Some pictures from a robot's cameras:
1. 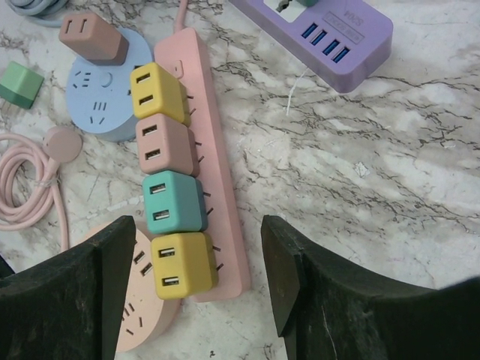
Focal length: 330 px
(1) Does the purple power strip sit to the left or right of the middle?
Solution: Right
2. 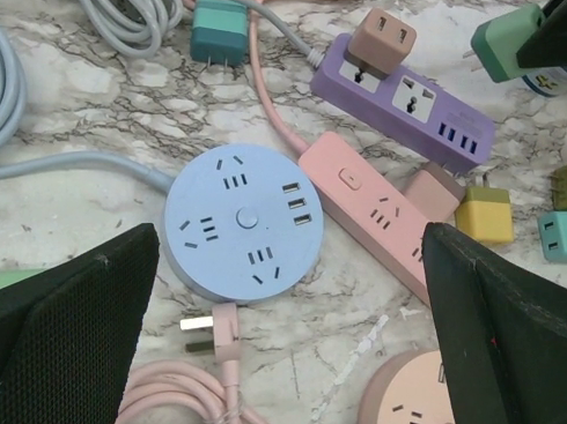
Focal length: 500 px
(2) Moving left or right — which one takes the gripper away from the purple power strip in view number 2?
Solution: Left
